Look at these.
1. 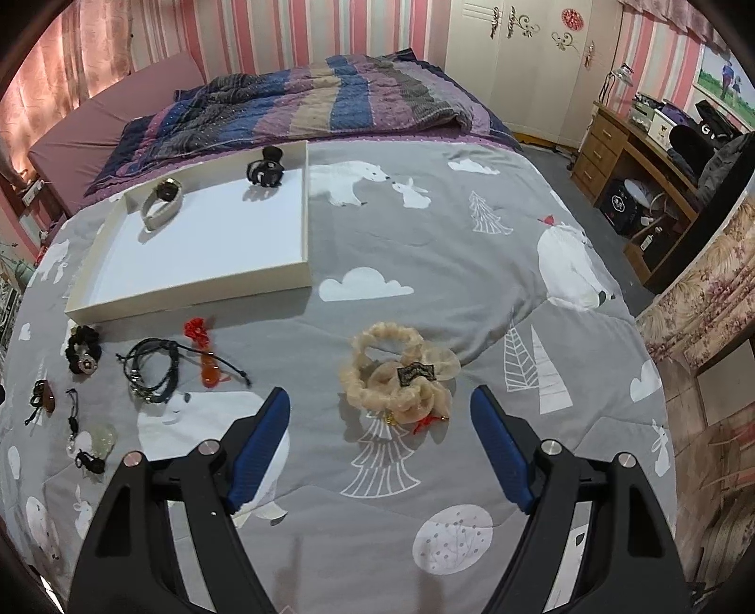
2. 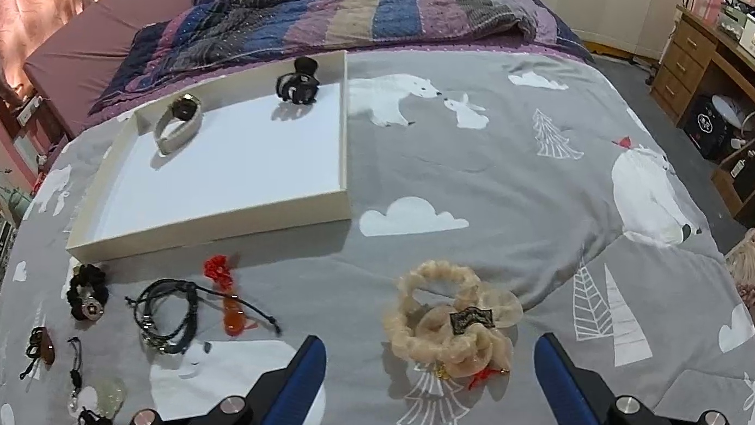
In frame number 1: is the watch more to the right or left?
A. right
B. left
B.
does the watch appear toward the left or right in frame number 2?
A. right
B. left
B.
